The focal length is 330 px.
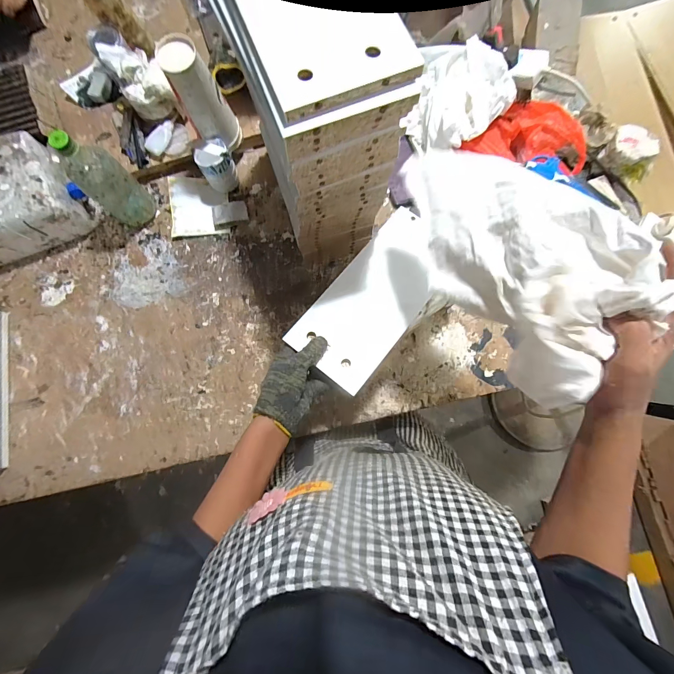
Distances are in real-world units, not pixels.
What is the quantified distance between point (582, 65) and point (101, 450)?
1644 millimetres

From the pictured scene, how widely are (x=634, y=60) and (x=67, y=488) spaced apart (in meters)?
1.769

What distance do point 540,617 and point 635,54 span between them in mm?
1504

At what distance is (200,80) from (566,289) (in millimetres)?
571

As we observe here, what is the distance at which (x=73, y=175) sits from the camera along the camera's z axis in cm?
49.9

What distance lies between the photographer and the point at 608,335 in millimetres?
294

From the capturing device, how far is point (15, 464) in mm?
531

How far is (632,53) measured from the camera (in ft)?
3.238

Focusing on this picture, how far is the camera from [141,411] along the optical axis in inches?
22.51

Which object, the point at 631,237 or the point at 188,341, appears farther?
the point at 188,341

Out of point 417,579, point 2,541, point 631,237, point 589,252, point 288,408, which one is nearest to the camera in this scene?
point 417,579

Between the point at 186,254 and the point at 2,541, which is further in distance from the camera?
the point at 2,541

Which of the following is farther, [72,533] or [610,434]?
[72,533]

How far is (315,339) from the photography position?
0.456 m

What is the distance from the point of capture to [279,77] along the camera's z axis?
0.282 metres

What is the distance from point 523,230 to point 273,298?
0.429m

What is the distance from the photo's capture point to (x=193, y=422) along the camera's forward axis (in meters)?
0.569

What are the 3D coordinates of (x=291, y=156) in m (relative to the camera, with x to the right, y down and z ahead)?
(-0.043, -0.170, 0.311)

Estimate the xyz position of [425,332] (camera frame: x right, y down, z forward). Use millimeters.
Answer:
(160, -8, 595)

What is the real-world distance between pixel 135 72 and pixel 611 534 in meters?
0.936

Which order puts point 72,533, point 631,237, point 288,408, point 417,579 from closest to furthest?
1. point 417,579
2. point 631,237
3. point 288,408
4. point 72,533

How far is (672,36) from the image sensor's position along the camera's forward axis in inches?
39.93

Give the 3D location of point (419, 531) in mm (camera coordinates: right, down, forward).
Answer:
(58, 137, 232)
